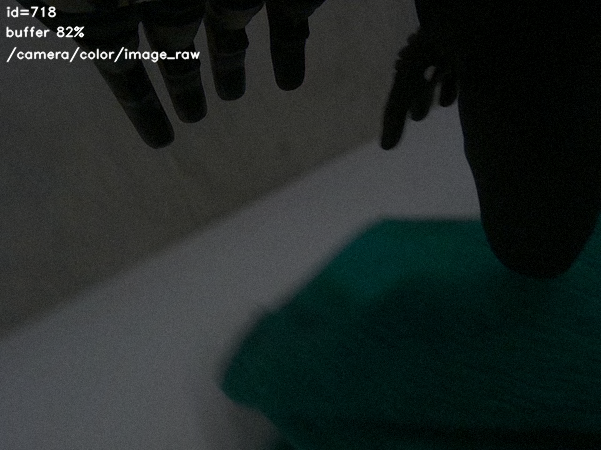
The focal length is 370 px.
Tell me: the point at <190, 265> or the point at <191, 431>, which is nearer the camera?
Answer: The point at <191, 431>.
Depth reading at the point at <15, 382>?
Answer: 424 millimeters.
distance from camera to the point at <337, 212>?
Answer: 529 millimeters.
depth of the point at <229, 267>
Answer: 492 millimeters.
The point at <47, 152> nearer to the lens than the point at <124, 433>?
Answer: No.
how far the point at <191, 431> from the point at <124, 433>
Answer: 63 millimeters.
